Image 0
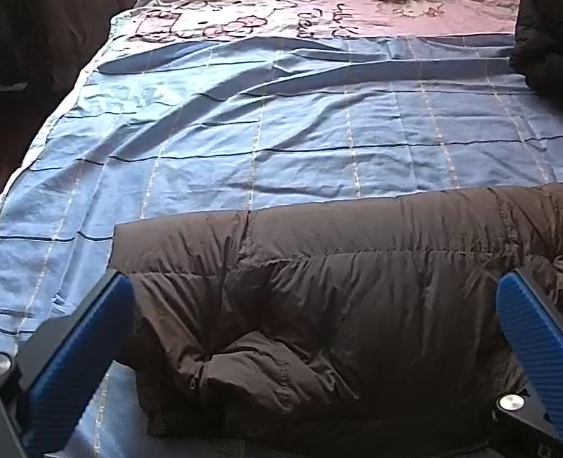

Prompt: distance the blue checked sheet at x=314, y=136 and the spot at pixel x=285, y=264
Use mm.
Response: around 369 mm

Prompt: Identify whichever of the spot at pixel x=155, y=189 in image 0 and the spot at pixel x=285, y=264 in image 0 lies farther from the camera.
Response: the spot at pixel x=155, y=189 in image 0

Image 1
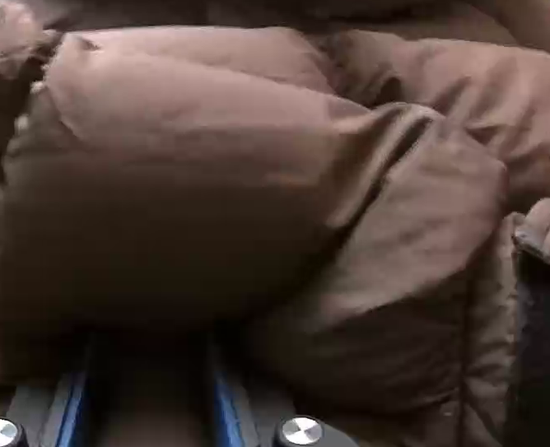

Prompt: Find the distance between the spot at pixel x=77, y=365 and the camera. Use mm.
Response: around 94 mm

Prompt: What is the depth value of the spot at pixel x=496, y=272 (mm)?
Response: around 100 mm

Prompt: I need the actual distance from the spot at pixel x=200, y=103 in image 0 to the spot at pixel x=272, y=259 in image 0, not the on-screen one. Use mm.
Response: around 477 mm

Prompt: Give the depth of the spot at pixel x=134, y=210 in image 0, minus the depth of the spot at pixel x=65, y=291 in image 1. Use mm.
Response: 545 mm

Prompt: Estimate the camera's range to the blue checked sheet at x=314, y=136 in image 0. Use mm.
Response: around 725 mm

